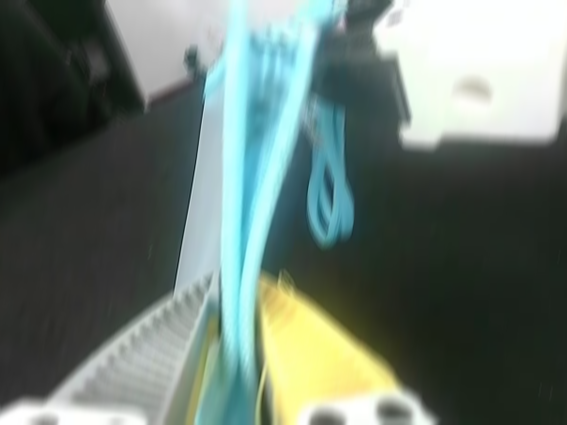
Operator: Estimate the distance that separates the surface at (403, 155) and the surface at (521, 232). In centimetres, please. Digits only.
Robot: 10.2
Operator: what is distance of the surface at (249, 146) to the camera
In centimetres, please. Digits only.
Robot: 12.0
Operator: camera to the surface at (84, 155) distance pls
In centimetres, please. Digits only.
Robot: 40.8
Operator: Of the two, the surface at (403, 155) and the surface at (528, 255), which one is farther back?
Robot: surface at (403, 155)
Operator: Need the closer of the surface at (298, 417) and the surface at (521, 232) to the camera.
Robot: surface at (298, 417)
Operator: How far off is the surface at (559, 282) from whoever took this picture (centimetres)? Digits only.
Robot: 25.8
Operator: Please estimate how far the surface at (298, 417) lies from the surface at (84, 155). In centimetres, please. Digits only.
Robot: 39.8
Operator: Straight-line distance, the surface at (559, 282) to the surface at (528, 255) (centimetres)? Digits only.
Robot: 2.3
